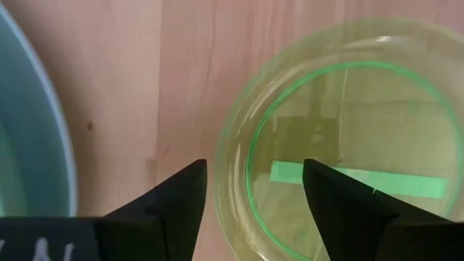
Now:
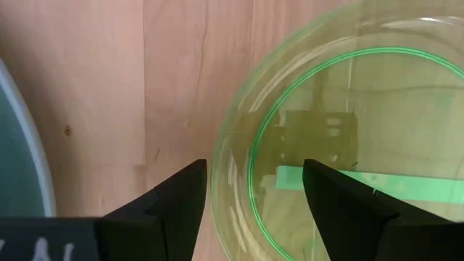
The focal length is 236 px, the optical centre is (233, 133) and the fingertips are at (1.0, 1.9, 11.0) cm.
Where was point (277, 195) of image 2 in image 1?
[272, 187]
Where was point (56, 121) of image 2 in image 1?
[80, 117]
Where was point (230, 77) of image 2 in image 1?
[232, 84]
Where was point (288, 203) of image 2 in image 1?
[282, 194]
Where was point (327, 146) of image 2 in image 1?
[314, 145]
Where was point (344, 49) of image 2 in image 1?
[329, 62]
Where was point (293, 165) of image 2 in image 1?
[286, 160]
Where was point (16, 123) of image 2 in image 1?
[52, 118]
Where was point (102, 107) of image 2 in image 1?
[121, 106]
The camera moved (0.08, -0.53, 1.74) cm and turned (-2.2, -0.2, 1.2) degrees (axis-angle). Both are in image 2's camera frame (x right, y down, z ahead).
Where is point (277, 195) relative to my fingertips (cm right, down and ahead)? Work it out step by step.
Match in image 1: (272, 187)
Lens distortion: small
Corrected for the turn = (272, 187) rotated by (2.2, 0.2, -1.2) degrees = (274, 177)
Parallax in y = 177 − 195 = -18 px
Pixels from centre = 177 − 133 = 44 px
Depth = (focal length × move down − pixels from centre × move ahead) ÷ parallax = (236 × (-0.53) − 44 × 1.74) ÷ (-18) = (-125.08 − 76.56) ÷ (-18) = -201.64 ÷ (-18) = 11.2 cm
Right of the camera = (x − centre x) × depth ÷ focal length = (277 − 233) × 11.2 ÷ 236 = 2.1 cm
Down from the camera = (y − centre y) × depth ÷ focal length = (195 − 133) × 11.2 ÷ 236 = 2.9 cm
Offset = (right, down, depth) − fingertips = (2.1, 2.9, 11.2) − (1.0, 1.9, 11.0) = (1.1, 1.0, 0.2) cm
Would closing now pinch that exact spot? maybe
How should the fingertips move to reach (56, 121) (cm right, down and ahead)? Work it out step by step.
Match in image 1: (80, 117)
Lens distortion: small
Corrected for the turn = (80, 117) rotated by (2.2, 0.2, -1.2) degrees = (80, 111)
Parallax in x = 80 − 56 = 24 px
Pixels from centre = 80 − 233 = -153 px
Depth = (focal length × move right − pixels from centre × move ahead) ÷ parallax = (236 × 0.08 − (-153) × 1.74) ÷ 24 = (18.88 − (-266.22)) ÷ 24 = 285.1 ÷ 24 = 11.9 cm
Right of the camera ≈ -9.1 cm
Down from the camera ≈ -0.6 cm
Offset = (right, down, depth) − fingertips = (-9.1, -0.6, 11.9) − (1.0, 1.9, 11.0) = (-10.1, -2.5, 0.9) cm
Would closing now pinch that exact spot? no
